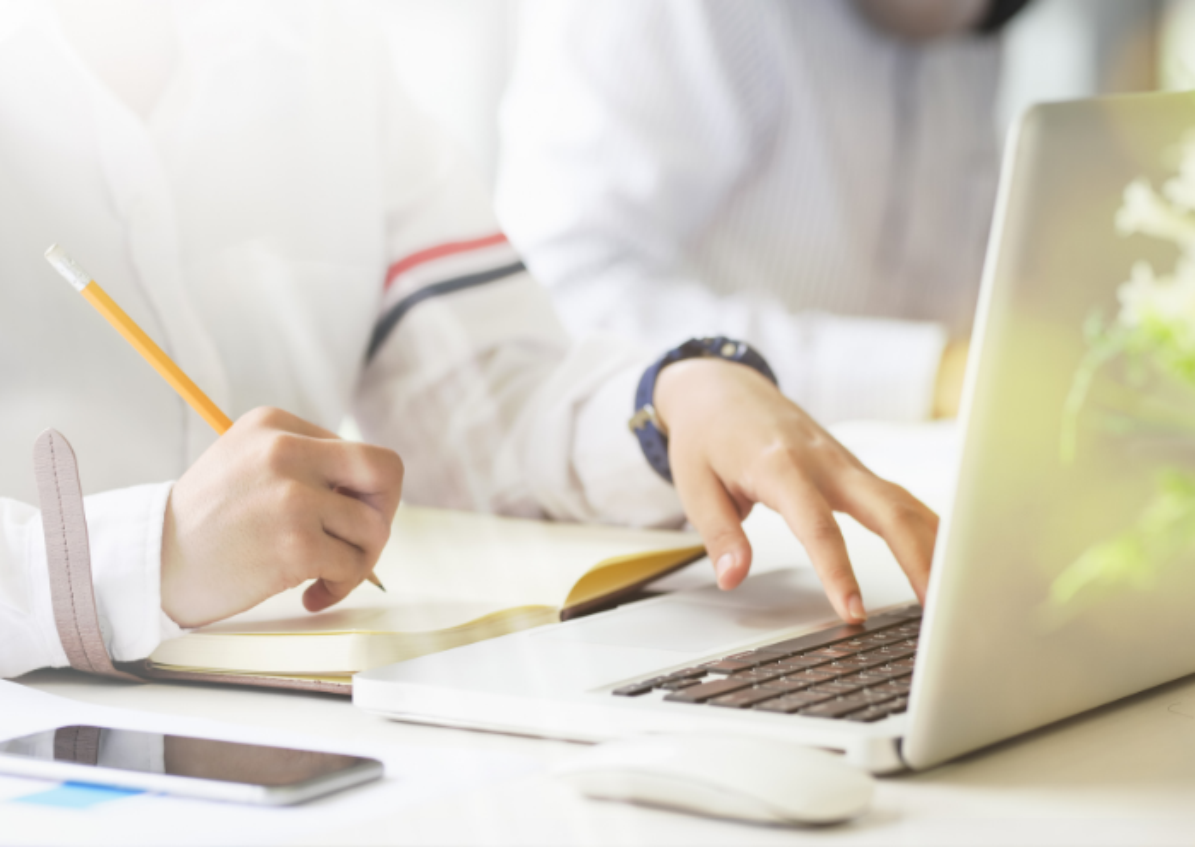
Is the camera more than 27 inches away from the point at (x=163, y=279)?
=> Yes
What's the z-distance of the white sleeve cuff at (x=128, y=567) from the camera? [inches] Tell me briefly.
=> That's 29.8 inches.
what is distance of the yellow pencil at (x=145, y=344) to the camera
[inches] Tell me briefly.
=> Depth: 32.6 inches.
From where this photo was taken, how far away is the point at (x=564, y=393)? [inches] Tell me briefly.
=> 45.9 inches or so.
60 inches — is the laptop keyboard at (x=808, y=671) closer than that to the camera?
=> Yes
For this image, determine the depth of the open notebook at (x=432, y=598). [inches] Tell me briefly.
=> About 33.3 inches.
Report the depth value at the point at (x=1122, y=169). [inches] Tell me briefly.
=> About 23.3 inches from the camera.
